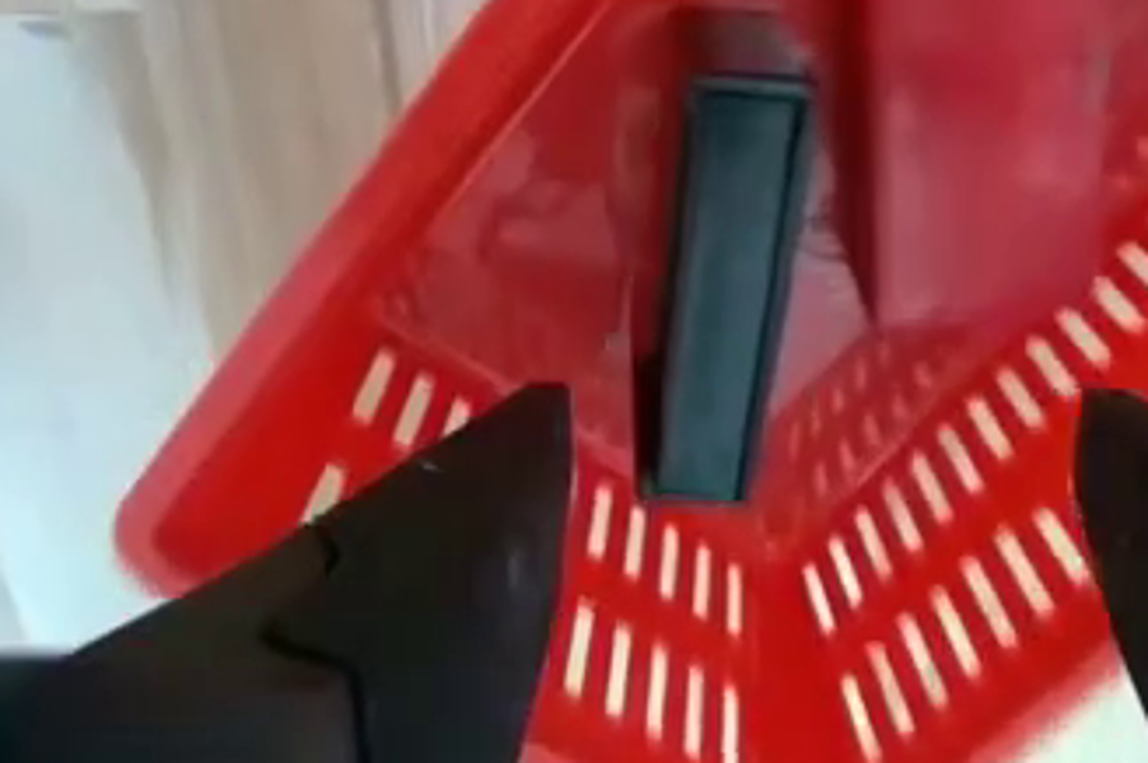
line length the black bar located at column 726, row 288 to the red block located at column 978, row 96 (inches) = 1.8
the black bar located at column 726, row 288 aperture needed (inches) = 0.6
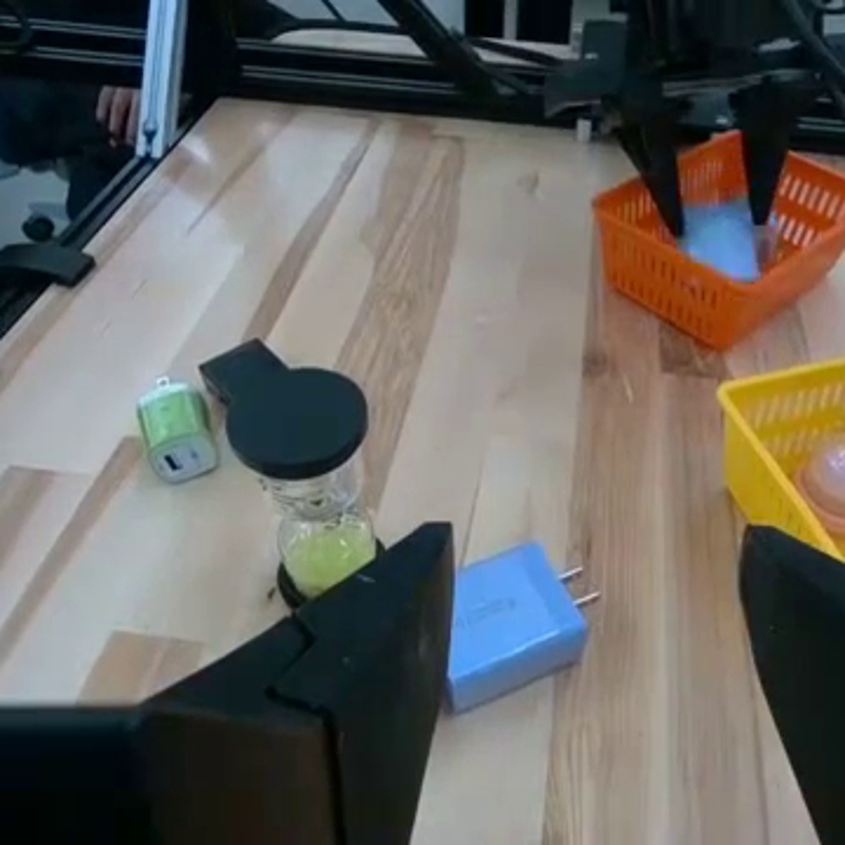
line length the green-and-white charger located at column 174, row 428 to the adapter located at column 726, row 235 (inches) = 13.0
the green-and-white charger located at column 174, row 428 aperture needed (inches) = 1.1
